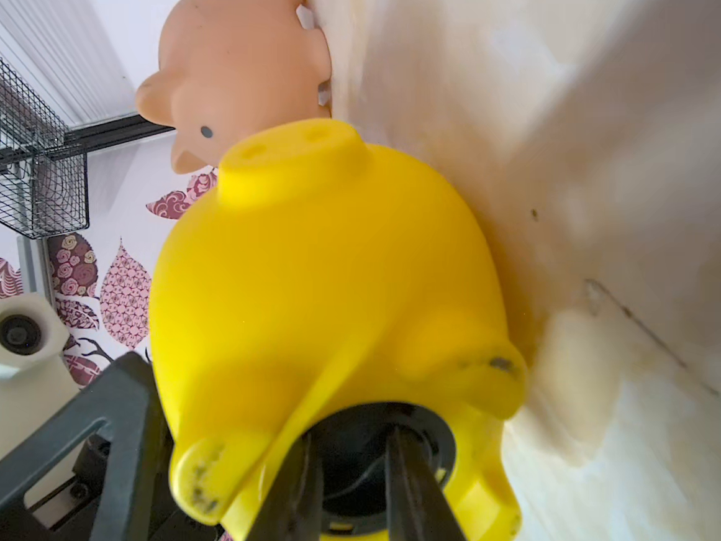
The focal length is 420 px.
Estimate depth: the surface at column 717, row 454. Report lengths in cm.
7.7 centimeters
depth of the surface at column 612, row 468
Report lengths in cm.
10.8 centimeters
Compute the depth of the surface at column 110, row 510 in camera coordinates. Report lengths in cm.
11.9 centimeters
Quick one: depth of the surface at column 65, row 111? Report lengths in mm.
654 millimeters
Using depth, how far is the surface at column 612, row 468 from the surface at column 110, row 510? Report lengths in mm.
131 millimeters
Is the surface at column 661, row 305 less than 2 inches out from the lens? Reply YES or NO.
NO
